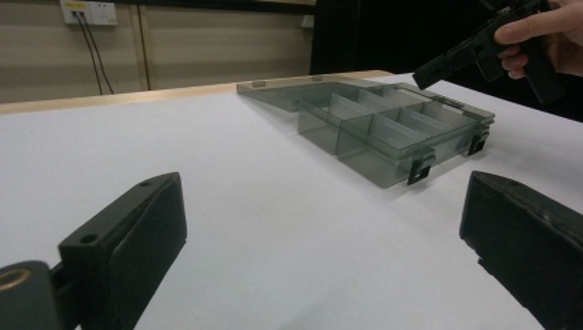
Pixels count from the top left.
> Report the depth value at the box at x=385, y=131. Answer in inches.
11.7 in.
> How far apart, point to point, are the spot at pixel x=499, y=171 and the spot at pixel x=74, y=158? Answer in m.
0.412 m.
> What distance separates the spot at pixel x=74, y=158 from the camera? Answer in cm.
24.9 cm.
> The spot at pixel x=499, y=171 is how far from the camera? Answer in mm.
318 mm.
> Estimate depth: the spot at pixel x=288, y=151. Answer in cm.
29.9 cm.
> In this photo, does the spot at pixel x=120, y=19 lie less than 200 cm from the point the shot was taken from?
Yes.
